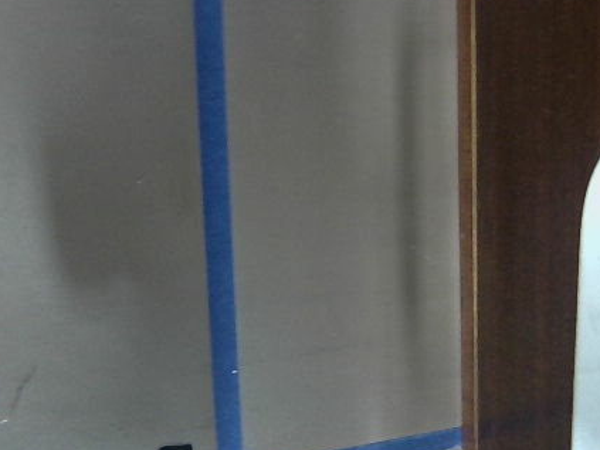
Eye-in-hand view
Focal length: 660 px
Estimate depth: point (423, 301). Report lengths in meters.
around 0.277 meters
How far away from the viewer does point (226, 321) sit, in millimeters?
around 253 millimeters
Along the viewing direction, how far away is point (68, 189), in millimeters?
around 230 millimeters
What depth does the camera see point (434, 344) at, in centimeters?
around 28.2 centimeters
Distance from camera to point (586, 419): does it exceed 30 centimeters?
no
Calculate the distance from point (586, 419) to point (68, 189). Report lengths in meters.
around 0.178 meters
